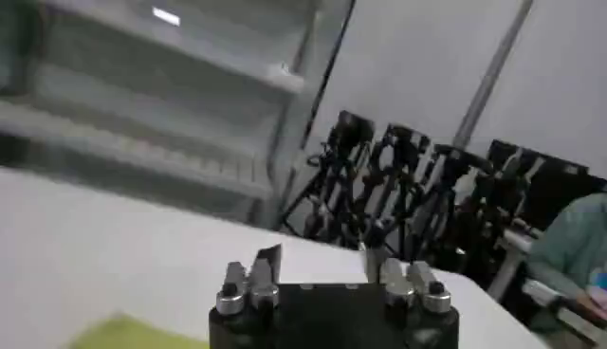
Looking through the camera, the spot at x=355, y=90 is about 1.56 meters away.
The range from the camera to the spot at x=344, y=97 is 1.55 meters.
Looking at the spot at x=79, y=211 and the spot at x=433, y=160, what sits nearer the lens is the spot at x=79, y=211.
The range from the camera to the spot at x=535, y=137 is 1.93 meters.
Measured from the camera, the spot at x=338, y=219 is 1.16 meters away.
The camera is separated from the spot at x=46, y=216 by 0.41 meters.
